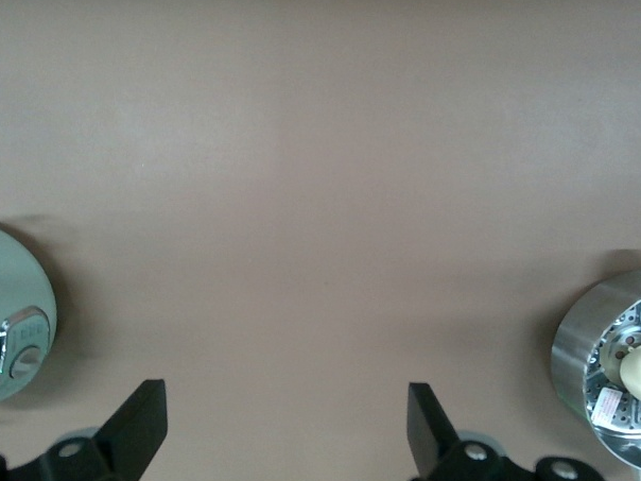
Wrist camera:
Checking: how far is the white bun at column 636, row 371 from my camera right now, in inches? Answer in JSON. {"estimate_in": 20.7}
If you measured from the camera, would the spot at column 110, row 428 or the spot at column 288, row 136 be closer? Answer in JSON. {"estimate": "spot at column 110, row 428"}
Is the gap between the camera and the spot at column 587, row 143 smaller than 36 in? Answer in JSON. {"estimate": true}
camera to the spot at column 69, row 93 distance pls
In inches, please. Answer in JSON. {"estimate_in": 20.9}
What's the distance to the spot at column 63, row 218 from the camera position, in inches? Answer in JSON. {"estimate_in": 21.7}
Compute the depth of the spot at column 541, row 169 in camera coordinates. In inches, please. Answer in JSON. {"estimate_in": 20.5}
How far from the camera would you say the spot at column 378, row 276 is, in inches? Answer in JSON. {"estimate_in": 21.5}
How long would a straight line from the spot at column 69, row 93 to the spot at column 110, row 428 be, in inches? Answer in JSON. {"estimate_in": 21.7}
